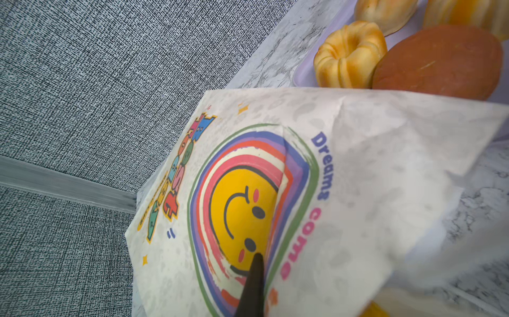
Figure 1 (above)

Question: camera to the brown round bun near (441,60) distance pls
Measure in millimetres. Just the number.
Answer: 148

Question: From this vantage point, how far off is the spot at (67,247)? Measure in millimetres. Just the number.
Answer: 397

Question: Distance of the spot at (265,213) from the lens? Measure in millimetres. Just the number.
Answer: 97

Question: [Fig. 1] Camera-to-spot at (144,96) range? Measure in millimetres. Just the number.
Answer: 449

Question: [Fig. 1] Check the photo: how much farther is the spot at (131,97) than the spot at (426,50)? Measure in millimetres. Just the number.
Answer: 283

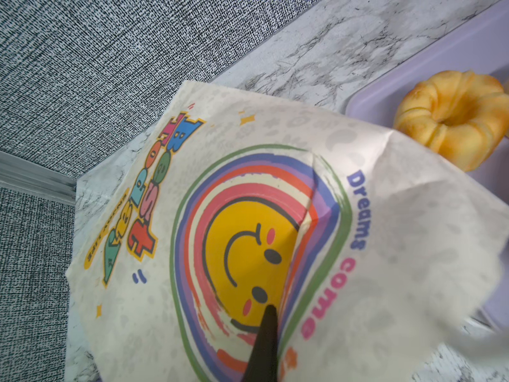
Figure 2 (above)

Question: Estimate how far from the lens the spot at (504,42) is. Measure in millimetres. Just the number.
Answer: 204

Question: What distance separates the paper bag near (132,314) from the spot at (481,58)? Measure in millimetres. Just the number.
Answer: 378

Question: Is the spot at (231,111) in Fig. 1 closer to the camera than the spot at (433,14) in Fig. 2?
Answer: yes

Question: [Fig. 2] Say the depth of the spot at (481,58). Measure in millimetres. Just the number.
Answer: 208

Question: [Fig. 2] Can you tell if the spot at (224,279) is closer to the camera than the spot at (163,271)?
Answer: yes

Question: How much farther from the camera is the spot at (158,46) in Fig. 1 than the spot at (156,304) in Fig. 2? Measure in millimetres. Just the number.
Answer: 287

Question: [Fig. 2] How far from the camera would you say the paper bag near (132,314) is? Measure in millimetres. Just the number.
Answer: 128

